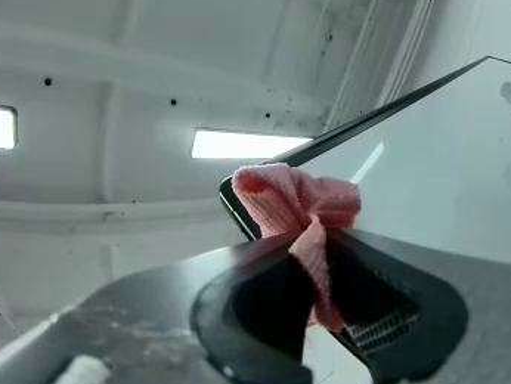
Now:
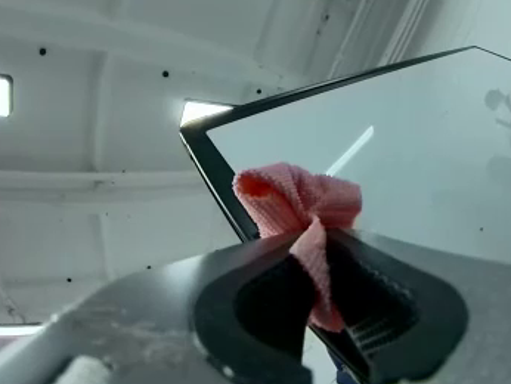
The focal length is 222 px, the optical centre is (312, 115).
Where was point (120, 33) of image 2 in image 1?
[126, 62]
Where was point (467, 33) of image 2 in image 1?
[471, 41]
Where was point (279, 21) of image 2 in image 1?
[285, 44]
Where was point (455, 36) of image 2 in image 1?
[460, 45]
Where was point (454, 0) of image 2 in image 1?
[455, 11]
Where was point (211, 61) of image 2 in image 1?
[219, 87]
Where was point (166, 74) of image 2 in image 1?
[174, 102]
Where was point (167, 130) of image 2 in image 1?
[178, 160]
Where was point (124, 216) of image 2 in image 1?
[136, 247]
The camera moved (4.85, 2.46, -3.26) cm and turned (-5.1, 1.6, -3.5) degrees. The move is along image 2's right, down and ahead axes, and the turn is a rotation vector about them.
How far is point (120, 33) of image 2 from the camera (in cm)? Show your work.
In image 1: (126, 62)
Lens distortion: too large to triangulate
Depth: about 137.5 cm
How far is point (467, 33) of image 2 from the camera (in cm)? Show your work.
In image 1: (471, 41)
Lens distortion: too large to triangulate
Depth: about 230.3 cm
